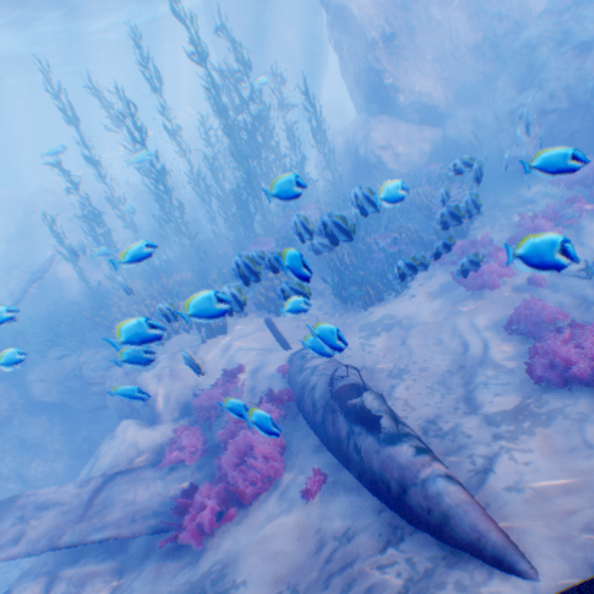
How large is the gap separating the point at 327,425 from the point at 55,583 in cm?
534

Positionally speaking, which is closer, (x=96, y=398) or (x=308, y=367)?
(x=308, y=367)

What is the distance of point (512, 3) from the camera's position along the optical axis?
19.4m

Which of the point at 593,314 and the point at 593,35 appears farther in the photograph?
the point at 593,35

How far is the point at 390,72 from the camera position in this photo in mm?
19073

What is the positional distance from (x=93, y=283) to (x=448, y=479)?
19.1 metres

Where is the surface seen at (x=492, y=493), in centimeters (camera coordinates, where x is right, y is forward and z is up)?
(233, 500, -234)

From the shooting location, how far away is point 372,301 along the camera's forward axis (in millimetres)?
12841

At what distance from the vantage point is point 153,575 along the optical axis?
688 cm

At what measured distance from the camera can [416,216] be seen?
634 inches

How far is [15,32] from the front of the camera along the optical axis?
33.5 m

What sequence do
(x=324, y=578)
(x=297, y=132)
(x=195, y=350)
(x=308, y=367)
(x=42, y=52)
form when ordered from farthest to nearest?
(x=42, y=52) → (x=297, y=132) → (x=195, y=350) → (x=308, y=367) → (x=324, y=578)

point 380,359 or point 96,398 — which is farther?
point 96,398

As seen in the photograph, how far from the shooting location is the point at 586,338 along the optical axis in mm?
7179

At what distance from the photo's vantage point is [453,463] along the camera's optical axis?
601 centimetres

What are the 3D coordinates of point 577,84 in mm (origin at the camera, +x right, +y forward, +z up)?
(9076, 14956, 6736)

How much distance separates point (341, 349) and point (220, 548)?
11.8 ft

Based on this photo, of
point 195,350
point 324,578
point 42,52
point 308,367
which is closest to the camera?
point 324,578

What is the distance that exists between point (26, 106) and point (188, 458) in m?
74.5

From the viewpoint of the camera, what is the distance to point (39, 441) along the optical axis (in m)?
16.3

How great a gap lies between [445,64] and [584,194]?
9.97 metres

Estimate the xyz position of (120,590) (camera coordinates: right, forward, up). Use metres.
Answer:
(-2.83, 7.29, -4.78)

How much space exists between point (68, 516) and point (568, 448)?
26.3ft
